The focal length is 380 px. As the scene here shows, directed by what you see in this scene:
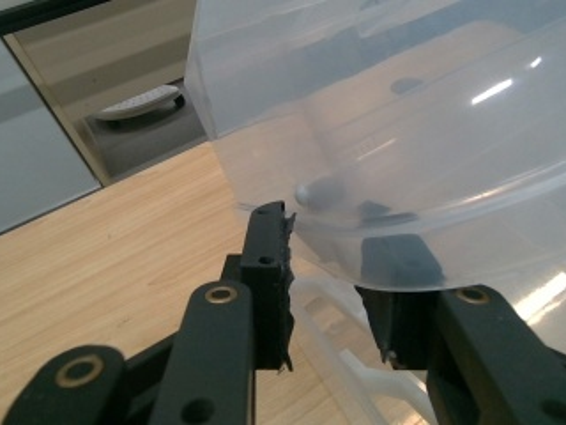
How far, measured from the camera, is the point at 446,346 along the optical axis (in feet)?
0.23

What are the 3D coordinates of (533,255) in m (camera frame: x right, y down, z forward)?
(0.047, 0.008, 0.072)

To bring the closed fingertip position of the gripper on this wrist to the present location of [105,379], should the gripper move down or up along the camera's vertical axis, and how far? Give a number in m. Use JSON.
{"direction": "down", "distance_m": 0.018}

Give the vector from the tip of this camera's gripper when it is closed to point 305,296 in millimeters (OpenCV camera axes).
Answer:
(7, 59, 187)

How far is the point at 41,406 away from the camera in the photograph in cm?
5.0

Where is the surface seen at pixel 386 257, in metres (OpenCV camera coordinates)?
(0.021, 0.009, 0.079)

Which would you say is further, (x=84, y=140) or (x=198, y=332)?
(x=84, y=140)

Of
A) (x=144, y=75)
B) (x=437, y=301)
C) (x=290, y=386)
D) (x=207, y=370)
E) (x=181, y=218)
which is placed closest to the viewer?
(x=207, y=370)

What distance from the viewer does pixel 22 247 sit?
0.41 m

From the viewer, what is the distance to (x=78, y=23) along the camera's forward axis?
1136mm

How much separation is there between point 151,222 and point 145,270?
0.06m

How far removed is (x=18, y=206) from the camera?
50.94 inches

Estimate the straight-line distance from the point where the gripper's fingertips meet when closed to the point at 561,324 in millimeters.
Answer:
232

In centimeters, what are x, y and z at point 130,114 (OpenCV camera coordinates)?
(-71.5, -45.9, 178.0)

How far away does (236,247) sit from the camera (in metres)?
0.35

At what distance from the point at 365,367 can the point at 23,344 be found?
0.28m

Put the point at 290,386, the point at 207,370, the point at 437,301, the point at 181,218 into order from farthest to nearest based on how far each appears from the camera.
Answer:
the point at 181,218, the point at 290,386, the point at 437,301, the point at 207,370

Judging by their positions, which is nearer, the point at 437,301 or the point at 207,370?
the point at 207,370

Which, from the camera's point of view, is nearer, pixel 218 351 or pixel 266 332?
pixel 218 351

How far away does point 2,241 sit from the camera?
1.375ft

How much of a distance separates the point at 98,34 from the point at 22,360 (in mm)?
1156

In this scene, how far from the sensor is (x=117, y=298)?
1.095ft

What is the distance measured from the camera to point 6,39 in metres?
1.06

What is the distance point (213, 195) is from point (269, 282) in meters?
0.34

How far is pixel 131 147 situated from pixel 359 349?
1.65 meters

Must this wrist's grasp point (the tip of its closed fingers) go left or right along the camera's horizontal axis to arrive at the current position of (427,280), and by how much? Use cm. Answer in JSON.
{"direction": "right", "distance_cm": 1.8}

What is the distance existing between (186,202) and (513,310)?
375 millimetres
